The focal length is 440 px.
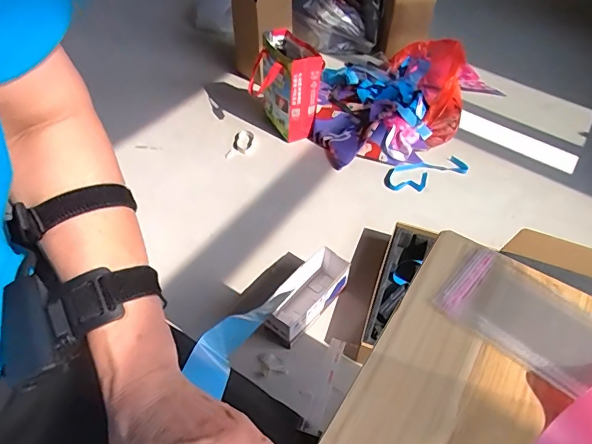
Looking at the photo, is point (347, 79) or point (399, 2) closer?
point (347, 79)

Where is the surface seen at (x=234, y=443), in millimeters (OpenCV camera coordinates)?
(-35, 127, 258)

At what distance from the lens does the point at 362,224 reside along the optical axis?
120.7cm

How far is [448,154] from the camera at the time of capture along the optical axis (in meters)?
1.381

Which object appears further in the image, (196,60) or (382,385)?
(196,60)

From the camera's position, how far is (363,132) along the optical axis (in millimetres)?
1412

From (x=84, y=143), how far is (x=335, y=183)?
1.055m

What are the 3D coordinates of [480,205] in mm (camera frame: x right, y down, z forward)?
(549, -50, 1285)

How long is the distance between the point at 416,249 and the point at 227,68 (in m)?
1.050

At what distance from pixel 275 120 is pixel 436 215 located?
0.589m

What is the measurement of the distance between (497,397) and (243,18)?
147.2 cm

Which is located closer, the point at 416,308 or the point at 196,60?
the point at 416,308

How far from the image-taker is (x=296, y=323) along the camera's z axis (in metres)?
0.921

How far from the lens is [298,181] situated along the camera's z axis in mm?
1328

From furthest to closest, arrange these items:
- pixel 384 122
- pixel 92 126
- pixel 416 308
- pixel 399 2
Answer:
pixel 399 2
pixel 384 122
pixel 416 308
pixel 92 126

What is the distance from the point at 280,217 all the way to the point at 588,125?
1175 millimetres

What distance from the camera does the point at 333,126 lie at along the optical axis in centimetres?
145.2

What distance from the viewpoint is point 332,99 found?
1.512 m

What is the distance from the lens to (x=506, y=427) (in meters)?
0.368

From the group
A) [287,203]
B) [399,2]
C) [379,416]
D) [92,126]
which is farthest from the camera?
[399,2]

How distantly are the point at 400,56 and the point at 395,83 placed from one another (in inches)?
4.98

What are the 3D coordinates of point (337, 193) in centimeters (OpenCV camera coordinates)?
(12.2, -8.3, 129.5)

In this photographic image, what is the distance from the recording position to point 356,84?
1.500 meters
